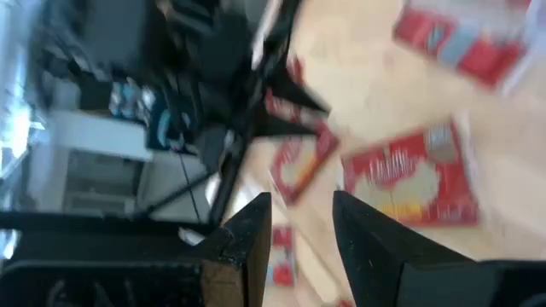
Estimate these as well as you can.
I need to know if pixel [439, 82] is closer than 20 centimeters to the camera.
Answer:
No
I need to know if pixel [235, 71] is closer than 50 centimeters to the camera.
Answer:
Yes
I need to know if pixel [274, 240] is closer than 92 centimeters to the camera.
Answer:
Yes
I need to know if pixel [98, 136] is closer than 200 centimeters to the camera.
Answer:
No
